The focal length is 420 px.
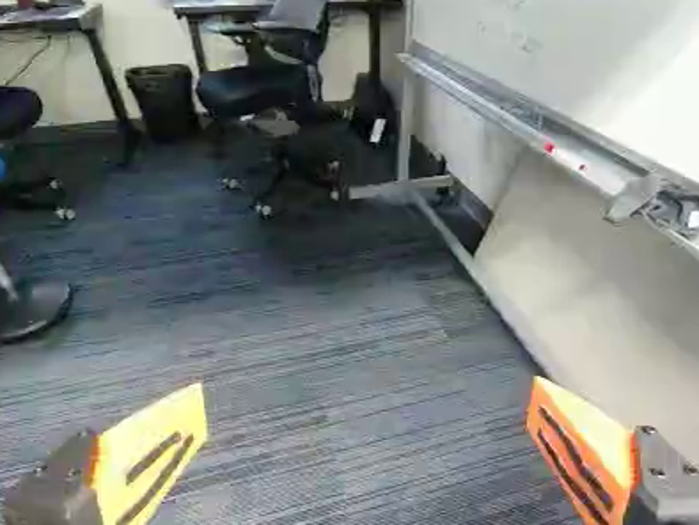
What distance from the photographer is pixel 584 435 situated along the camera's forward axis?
0.132 m

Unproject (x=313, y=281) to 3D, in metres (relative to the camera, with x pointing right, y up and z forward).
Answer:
(-0.140, -0.075, 1.636)

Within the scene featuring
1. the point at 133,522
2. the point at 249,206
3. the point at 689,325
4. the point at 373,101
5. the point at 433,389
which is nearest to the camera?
the point at 133,522

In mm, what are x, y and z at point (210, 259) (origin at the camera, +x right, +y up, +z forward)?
(-573, 7, 1765)

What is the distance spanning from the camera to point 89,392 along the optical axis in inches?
48.41

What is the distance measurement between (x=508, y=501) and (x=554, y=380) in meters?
0.386

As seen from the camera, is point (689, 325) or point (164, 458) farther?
point (689, 325)

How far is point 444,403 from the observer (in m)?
1.178

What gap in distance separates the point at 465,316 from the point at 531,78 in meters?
0.758

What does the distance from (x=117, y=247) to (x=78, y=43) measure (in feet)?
5.414

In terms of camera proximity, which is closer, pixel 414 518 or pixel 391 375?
pixel 414 518

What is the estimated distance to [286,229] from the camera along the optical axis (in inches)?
76.09

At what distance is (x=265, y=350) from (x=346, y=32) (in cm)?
245.9

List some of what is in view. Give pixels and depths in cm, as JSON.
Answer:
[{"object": "wheeled whiteboard", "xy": [630, 9], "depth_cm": 75.7}, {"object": "bin", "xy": [160, 101], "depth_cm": 270.9}]

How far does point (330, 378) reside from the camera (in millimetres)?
1259

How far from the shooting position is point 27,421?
3.791 ft

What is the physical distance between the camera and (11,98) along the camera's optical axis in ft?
6.145

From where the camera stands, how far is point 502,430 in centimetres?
110.6
